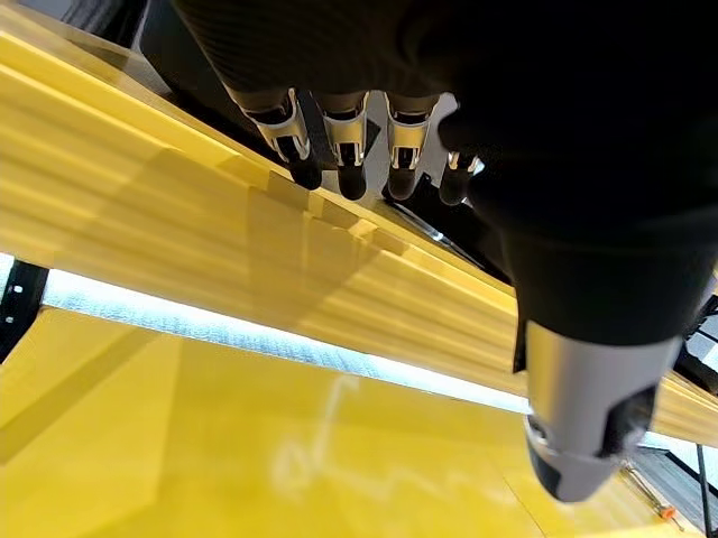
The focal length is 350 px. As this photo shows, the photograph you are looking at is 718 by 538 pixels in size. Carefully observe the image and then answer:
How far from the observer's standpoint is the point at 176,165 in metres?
0.076

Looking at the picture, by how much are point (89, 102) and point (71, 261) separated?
35 millimetres

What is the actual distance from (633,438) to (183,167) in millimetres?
103

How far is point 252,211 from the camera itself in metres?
0.087

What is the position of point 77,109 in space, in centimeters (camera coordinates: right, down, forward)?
(-5.4, -3.4, 6.6)

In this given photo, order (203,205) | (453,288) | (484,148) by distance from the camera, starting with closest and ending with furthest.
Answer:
(484,148) < (203,205) < (453,288)

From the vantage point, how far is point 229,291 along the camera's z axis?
0.091 meters

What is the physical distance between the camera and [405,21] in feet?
0.169

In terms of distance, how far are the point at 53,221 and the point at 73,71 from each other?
0.038 m

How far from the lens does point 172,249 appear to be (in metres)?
0.082

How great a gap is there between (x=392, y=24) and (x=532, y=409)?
0.070 meters

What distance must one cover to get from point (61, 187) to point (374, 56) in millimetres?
66

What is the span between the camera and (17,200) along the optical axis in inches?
2.66

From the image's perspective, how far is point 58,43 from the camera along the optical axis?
0.157 metres

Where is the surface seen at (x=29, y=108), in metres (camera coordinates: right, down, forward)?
(-0.061, -0.033, 0.063)

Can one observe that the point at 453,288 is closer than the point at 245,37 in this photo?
No

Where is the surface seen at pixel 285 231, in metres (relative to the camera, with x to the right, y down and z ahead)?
(-0.021, -0.015, 0.092)

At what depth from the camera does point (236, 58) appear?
2.86 inches

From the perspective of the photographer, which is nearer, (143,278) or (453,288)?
(143,278)

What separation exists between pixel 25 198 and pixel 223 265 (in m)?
0.038

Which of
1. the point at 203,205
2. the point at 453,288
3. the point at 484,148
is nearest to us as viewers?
the point at 484,148

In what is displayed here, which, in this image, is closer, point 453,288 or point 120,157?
point 120,157

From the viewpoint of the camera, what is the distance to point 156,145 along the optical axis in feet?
0.238
